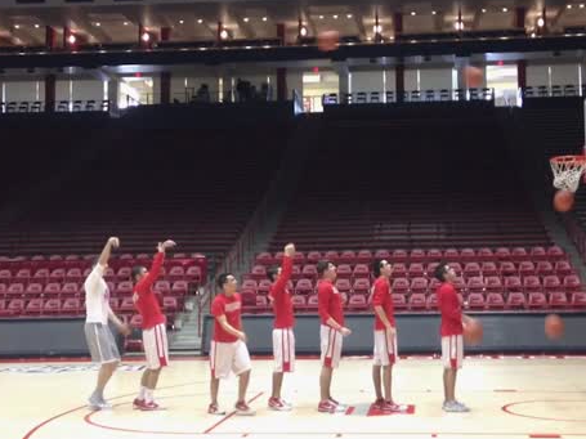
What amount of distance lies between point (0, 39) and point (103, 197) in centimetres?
1304

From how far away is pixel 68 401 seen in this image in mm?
9917

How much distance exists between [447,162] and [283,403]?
1751cm

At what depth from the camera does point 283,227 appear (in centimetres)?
2145

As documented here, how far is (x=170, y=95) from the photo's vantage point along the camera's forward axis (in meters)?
33.1

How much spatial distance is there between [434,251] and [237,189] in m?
8.42

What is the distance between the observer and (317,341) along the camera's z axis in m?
15.0

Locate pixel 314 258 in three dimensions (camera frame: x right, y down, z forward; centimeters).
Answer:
(52, 91, 1805)

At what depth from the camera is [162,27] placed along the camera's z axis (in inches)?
1239

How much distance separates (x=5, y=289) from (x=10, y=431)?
10.6 metres

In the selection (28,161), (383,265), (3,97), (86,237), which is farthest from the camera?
(3,97)

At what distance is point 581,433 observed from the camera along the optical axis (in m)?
7.14

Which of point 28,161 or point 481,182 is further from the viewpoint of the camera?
point 28,161

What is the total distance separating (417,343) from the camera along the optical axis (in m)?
14.8

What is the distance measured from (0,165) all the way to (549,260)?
19.3m

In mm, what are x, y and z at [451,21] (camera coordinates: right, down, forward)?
(6533, -8188, 31161)

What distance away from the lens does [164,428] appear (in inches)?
311

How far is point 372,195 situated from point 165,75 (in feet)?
45.8

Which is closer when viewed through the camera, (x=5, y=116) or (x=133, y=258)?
(x=133, y=258)

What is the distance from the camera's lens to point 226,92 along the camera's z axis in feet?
106

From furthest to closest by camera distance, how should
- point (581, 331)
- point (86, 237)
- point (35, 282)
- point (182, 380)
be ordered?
point (86, 237) > point (35, 282) > point (581, 331) > point (182, 380)

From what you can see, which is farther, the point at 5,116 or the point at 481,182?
the point at 5,116

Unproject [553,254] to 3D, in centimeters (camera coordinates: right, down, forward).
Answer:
(602, 81, 1736)
